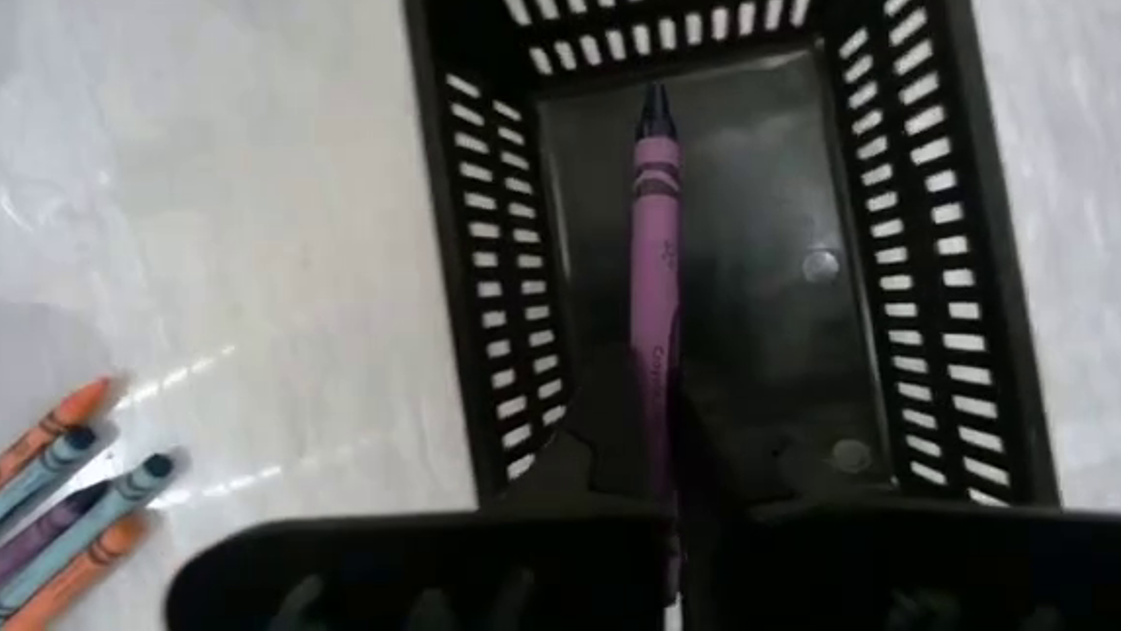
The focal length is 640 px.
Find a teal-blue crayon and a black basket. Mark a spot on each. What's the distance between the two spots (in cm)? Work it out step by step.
Teal-blue crayon: at (143, 483), depth ~ 19.7 cm
Black basket: at (797, 26), depth ~ 16.7 cm
Gap across the image ~ 23.5 cm
Depth gap = 19.7 - 16.7 = 3.0 cm
Distance = sqrt(gap across the image**2 + depth gap**2) = sqrt(23.5**2 + 3.0**2) = 23.7 cm
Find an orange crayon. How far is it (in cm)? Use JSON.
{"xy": [73, 413], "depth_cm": 20.0}
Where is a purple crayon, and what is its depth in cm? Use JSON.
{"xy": [12, 555], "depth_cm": 20.2}
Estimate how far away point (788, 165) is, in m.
0.175
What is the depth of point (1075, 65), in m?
0.167
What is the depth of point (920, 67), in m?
0.130
